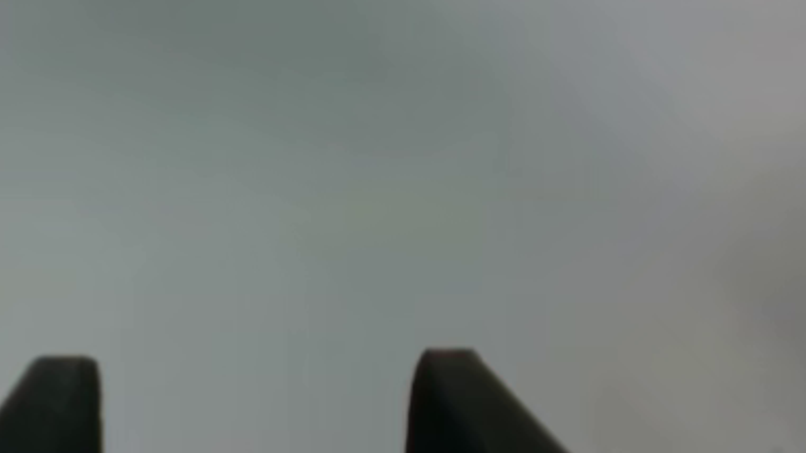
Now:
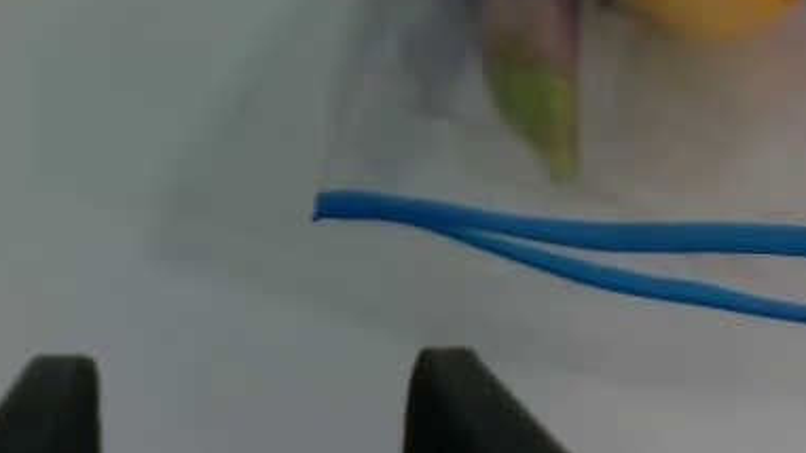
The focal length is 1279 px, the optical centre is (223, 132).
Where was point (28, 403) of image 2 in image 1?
on the gripper
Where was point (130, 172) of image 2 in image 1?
out of view
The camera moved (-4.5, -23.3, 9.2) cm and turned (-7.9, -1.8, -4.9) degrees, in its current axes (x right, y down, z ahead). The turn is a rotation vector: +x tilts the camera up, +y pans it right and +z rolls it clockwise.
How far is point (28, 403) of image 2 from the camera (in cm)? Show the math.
Same point in image 1: it moves with the camera, so can't triangulate
Depth: about 10.8 cm
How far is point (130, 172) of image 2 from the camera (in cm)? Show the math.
Same point in image 1: out of view, so can't triangulate
Depth: about 37.1 cm
